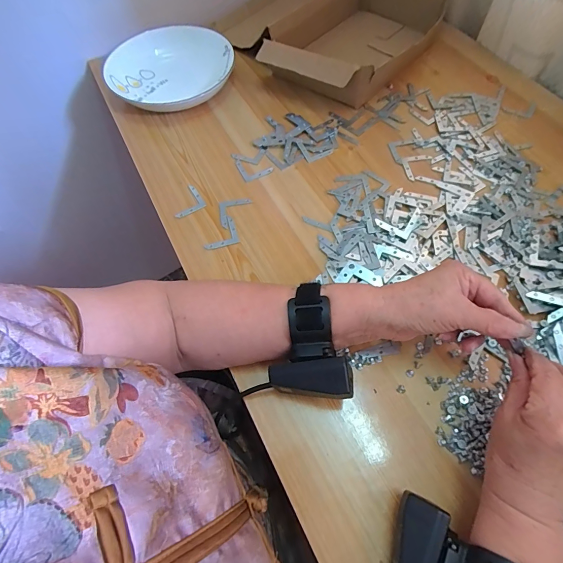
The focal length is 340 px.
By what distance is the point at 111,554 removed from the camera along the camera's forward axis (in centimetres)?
14.5

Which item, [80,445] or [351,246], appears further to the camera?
[351,246]

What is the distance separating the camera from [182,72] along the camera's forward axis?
1.907ft

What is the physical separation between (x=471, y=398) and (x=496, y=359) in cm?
5.1

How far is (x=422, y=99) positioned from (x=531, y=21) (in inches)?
7.28

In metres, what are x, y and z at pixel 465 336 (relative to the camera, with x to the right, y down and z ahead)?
(0.158, 0.047, 0.293)

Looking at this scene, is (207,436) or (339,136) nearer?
(207,436)

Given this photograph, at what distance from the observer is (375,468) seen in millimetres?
294

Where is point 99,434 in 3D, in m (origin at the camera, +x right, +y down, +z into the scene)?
(-0.092, 0.078, 0.173)

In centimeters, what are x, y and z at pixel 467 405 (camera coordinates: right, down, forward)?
(17.0, 11.3, 31.3)

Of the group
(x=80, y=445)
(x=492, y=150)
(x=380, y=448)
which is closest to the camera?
(x=80, y=445)

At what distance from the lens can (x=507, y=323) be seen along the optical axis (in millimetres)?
267

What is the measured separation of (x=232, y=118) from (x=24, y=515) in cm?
50.9

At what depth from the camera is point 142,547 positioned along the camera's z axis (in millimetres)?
157

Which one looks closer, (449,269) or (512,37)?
(449,269)

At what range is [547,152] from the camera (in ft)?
1.540

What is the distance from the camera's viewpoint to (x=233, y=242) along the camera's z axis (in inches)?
16.21

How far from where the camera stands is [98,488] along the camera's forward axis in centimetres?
15.8

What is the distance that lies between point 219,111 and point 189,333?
38.0 centimetres

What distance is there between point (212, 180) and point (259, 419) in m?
0.310

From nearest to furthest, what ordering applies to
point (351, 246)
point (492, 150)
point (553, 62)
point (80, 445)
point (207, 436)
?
point (80, 445) → point (207, 436) → point (351, 246) → point (492, 150) → point (553, 62)

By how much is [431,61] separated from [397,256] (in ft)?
1.411

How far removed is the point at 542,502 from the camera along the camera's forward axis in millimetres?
224
